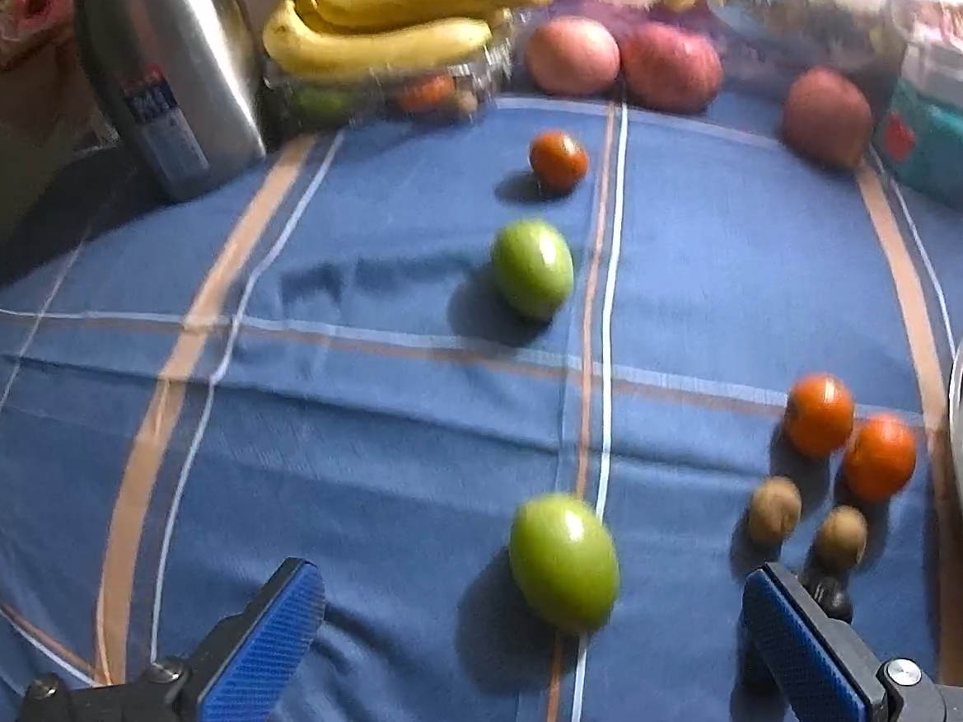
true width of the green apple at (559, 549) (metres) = 0.037
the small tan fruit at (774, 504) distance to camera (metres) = 0.188
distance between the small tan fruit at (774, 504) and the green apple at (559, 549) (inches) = 3.6
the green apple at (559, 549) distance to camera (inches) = 6.6
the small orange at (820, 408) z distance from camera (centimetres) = 19.6
